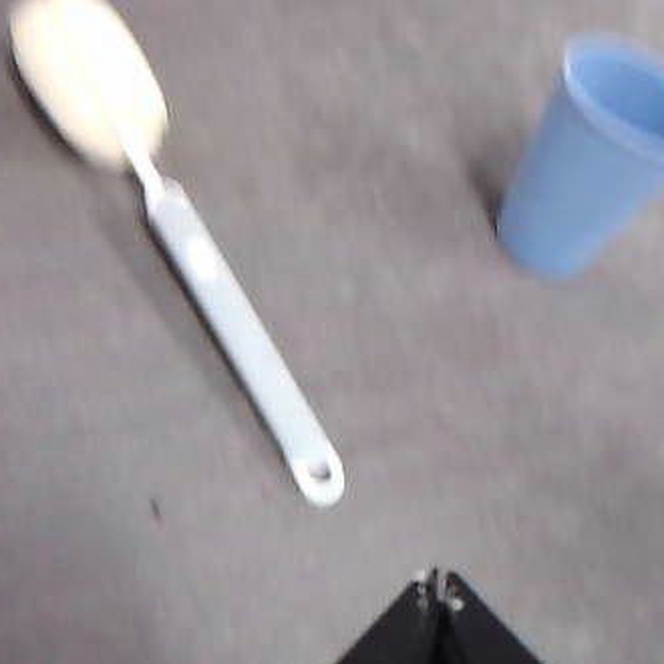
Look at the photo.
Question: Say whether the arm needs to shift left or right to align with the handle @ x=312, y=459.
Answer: Left

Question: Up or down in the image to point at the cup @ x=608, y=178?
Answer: Up

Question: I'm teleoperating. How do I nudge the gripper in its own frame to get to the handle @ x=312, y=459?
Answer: 0.051 m left; 0.074 m down; 0.228 m forward

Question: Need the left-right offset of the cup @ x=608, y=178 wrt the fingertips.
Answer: 0.083 m right

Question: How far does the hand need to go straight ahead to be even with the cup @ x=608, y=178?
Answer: Approximately 0.345 m

